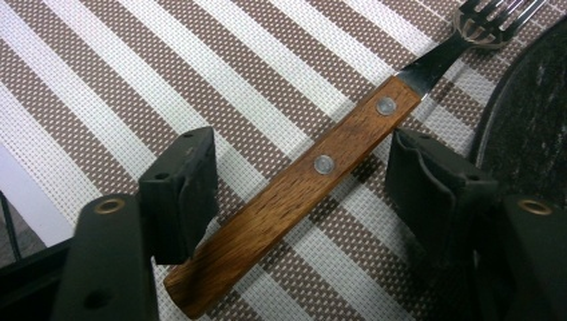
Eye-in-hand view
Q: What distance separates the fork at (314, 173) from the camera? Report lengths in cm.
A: 9.1 cm
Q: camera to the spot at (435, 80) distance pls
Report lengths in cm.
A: 10.1 cm
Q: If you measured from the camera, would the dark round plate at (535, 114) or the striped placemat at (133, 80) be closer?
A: the dark round plate
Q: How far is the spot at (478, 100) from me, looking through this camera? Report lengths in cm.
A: 11.4 cm
